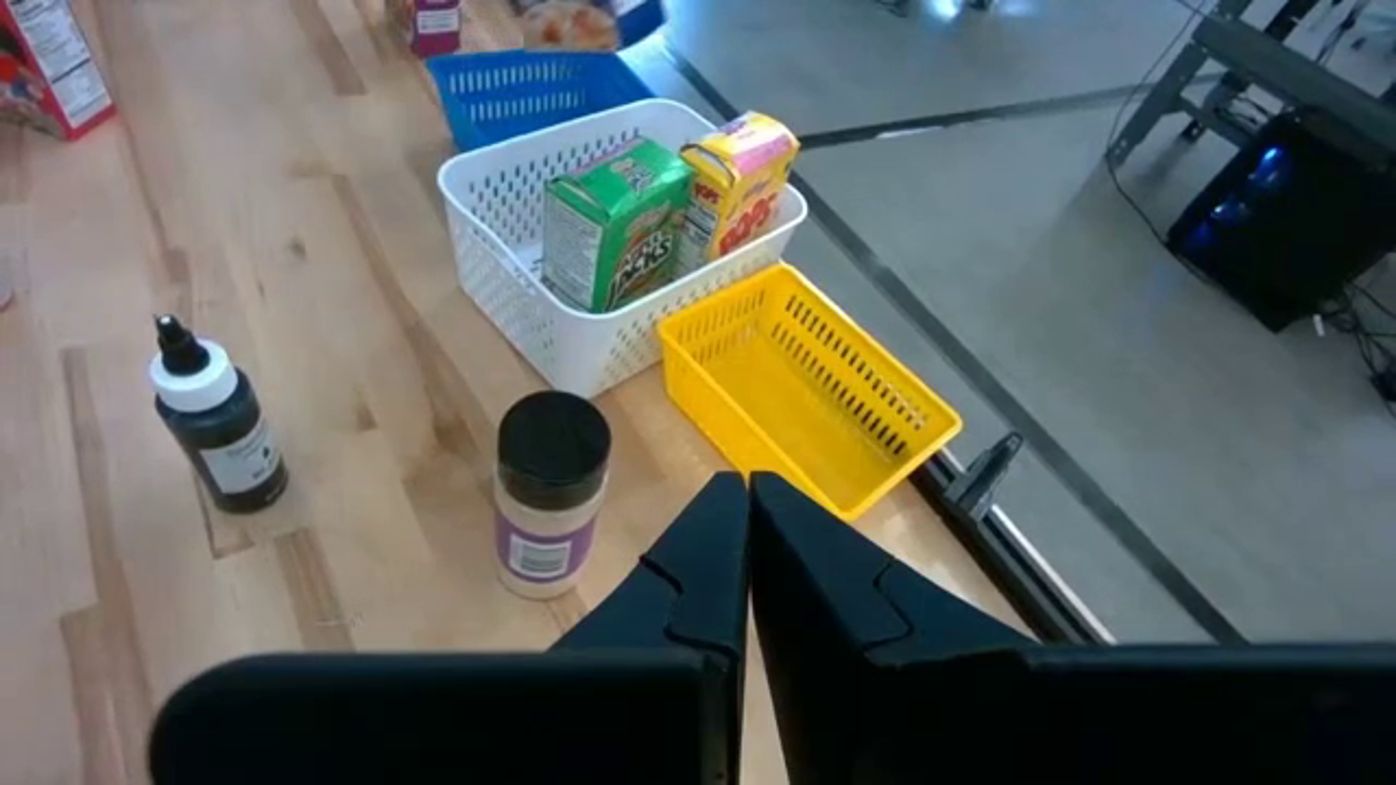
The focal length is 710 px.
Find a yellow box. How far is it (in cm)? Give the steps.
Position in the image: (738, 160)
Endpoints: (735, 247), (740, 116)
Apparent size = sqrt((740 - 735)^2 + (247 - 116)^2) = 131 px
True size ≈ 7.3 cm
Distance from the camera = focal length * true size / apparent size = 710 * 7.3 / 131 = 39.6 cm
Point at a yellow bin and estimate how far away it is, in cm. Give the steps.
Position in the image: (816, 413)
Endpoints: (694, 304), (894, 482)
Apparent size = sqrt((894 - 694)^2 + (482 - 304)^2) = 268 px
True size ≈ 16.3 cm
Distance from the camera = focal length * true size / apparent size = 710 * 16.3 / 268 = 43.2 cm
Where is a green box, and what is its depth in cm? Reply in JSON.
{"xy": [614, 214], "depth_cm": 34.3}
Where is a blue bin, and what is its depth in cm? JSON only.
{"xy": [520, 90], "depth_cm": 56.8}
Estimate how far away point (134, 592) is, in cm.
31.1
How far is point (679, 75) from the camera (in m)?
2.316
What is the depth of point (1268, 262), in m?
2.045
